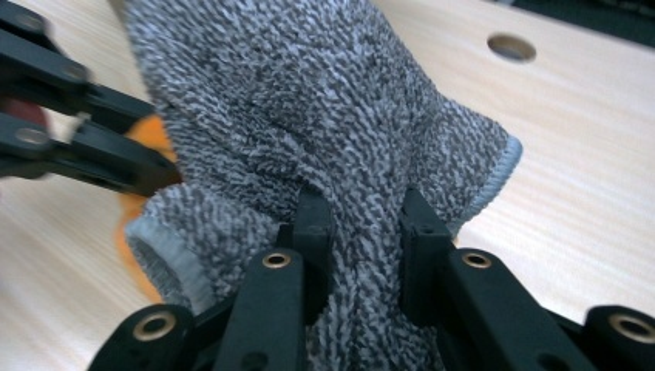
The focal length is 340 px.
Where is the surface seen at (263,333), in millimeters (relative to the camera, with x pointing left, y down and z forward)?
(10, 23, 51)

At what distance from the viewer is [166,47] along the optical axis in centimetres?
8.6

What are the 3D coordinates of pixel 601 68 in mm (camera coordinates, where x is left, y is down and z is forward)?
(-273, -116, 331)

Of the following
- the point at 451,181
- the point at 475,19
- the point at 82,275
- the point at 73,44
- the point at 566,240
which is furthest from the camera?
the point at 475,19

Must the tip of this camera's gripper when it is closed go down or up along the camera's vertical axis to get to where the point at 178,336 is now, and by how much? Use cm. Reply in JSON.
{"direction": "down", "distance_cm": 1.9}

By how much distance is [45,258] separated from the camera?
19.2 centimetres

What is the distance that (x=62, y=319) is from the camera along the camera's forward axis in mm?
174

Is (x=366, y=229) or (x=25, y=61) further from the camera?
(x=25, y=61)

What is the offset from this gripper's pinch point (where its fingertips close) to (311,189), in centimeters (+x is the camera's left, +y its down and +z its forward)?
(1.3, -0.5, -2.3)

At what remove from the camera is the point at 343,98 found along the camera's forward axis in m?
0.086

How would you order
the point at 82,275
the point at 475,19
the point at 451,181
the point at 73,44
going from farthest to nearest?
the point at 475,19 → the point at 73,44 → the point at 82,275 → the point at 451,181

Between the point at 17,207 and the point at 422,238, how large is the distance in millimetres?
254

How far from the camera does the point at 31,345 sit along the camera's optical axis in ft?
0.548

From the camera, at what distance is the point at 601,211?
0.232m

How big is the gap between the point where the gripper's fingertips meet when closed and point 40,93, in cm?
14.0

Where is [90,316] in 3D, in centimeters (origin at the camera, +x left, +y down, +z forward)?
(12.5, 6.9, 17.6)

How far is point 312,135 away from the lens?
8.7 centimetres

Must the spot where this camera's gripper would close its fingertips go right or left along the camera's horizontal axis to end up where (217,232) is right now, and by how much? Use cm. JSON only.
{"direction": "left", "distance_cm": 3.7}

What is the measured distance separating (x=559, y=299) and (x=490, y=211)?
64mm

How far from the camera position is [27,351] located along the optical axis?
0.542ft

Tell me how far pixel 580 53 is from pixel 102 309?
0.465 metres

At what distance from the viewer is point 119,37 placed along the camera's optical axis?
31.5 cm

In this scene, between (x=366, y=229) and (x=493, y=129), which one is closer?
(x=366, y=229)

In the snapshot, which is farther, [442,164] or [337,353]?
[442,164]

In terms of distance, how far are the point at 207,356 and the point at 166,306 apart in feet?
0.039

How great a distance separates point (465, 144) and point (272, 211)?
7.2cm

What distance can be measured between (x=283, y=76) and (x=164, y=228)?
49 millimetres
